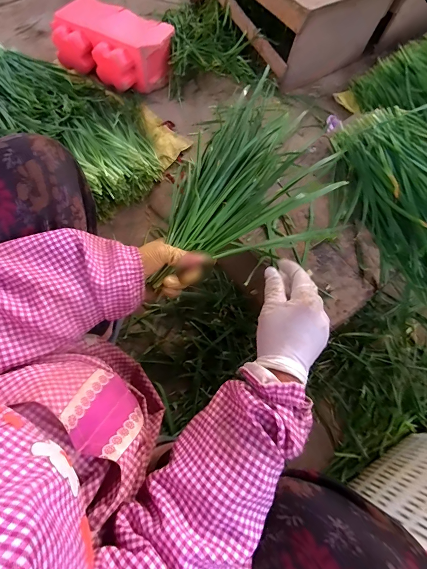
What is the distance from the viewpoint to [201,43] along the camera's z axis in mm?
880

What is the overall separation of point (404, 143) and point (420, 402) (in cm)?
53.4

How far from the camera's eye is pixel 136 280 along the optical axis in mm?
361

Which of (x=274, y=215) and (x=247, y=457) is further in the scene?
(x=274, y=215)

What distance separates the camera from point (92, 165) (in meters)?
0.65

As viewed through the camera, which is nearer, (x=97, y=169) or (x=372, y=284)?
(x=372, y=284)

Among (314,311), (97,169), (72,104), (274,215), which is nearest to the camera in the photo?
(314,311)

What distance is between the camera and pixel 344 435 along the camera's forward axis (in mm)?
696

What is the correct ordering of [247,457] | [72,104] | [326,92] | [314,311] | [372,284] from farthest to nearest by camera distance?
1. [326,92]
2. [72,104]
3. [372,284]
4. [314,311]
5. [247,457]

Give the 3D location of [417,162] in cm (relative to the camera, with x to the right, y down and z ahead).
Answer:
(35.9, -22.3, 56.2)

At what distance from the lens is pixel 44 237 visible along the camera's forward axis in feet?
1.06

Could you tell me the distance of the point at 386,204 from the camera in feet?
1.92

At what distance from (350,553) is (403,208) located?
1.676 feet

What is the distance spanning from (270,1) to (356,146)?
564 mm

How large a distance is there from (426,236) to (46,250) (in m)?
0.60

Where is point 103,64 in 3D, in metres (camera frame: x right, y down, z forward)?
(-0.329, -0.659, 0.829)

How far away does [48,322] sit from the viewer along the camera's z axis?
0.32 metres

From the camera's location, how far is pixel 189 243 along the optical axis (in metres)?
0.39

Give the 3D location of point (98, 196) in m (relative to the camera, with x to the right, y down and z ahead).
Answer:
(-0.272, -0.210, 0.686)

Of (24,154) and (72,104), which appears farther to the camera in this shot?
(72,104)

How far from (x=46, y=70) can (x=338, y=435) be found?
3.833 feet

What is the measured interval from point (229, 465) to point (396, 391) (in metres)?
0.57

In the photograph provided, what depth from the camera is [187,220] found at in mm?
390
